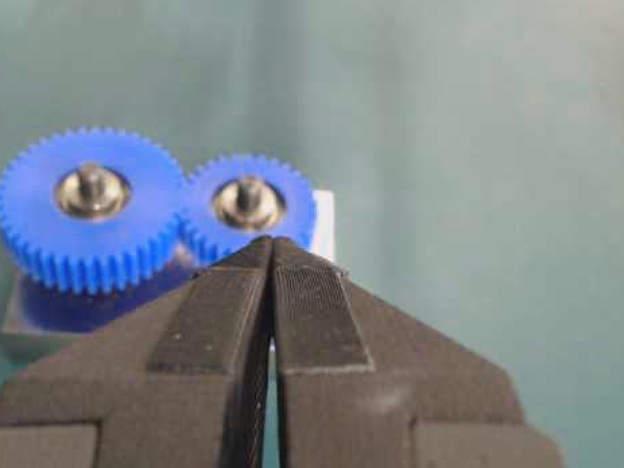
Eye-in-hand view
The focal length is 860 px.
> Note to self: check how much farther the spot at [562, 207] is from the camera than the spot at [43, 349]. Answer in inches.
4.2 inches
> Distance from camera to the spot at [66, 10]: does it exceed 40 inches? Yes or no?
No
> Which is farther away in this picture, the spot at [588, 105] or the spot at [538, 398]?
The spot at [588, 105]
> Along the viewing direction, how far away is the spot at [555, 412]? Answer in inches.
15.7 inches
> Let me know the depth of the spot at [390, 24]. Answer in inches.
23.0 inches
